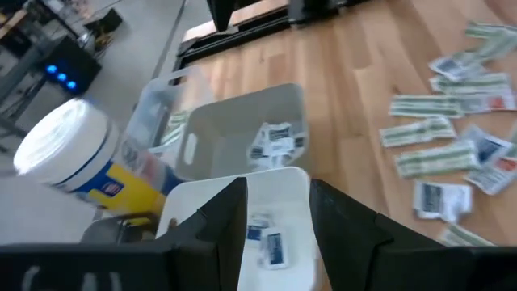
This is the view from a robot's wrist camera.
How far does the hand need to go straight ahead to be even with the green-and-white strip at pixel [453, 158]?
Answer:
19.4cm more.
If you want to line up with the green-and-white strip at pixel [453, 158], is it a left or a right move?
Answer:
Going by the photo, right.
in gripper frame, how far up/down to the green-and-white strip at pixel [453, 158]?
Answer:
Move the gripper 6.3cm down.
